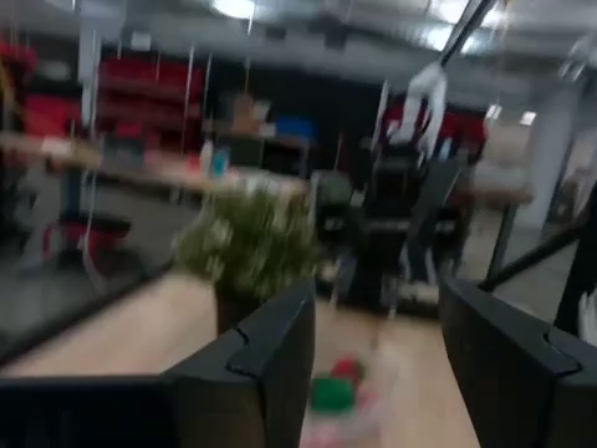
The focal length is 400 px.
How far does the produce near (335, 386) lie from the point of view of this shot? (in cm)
approx. 41.1 centimetres
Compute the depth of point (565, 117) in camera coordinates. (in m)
approx. 4.286 metres
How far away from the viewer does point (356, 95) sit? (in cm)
approx. 458.3 centimetres
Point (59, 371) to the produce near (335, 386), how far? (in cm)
approx. 30.2 centimetres
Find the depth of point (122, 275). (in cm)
approx. 261.9 centimetres
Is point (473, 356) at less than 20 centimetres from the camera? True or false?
true
